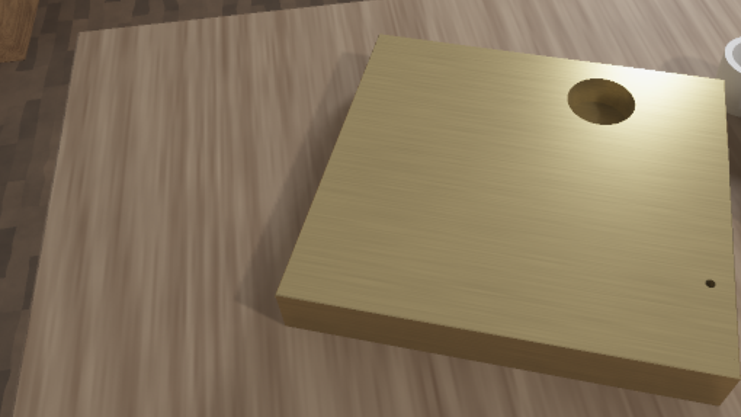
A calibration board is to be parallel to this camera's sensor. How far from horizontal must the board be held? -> 39°
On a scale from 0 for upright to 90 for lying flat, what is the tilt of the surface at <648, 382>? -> 0°
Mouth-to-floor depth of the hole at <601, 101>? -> 0.7 inches
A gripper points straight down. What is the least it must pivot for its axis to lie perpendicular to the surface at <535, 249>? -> 0°
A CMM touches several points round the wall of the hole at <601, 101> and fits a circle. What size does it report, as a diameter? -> 1.4 inches
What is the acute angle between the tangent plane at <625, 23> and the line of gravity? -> 90°
